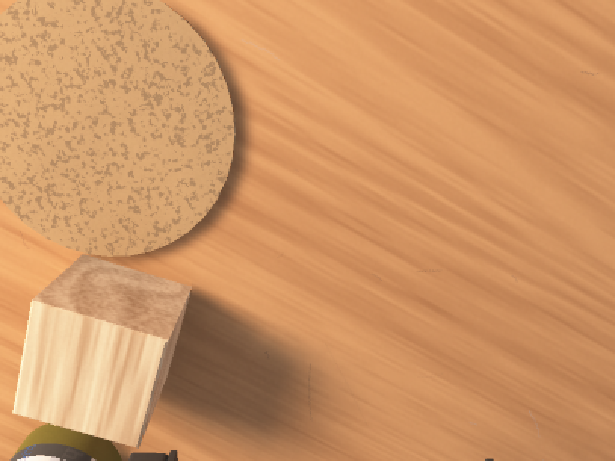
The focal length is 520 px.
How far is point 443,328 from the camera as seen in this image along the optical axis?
221 mm

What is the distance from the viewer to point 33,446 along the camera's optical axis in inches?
8.37

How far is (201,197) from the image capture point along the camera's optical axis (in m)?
0.196

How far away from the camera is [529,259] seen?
0.213 meters

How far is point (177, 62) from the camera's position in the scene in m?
0.182

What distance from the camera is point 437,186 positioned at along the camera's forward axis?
0.203 metres

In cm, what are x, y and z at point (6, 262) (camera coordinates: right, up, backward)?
(-12.6, -1.3, -20.5)

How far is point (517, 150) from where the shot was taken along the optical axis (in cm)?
20.0

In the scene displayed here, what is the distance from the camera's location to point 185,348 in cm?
21.9

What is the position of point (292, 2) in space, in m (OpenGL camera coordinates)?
(-0.006, 0.078, -0.182)
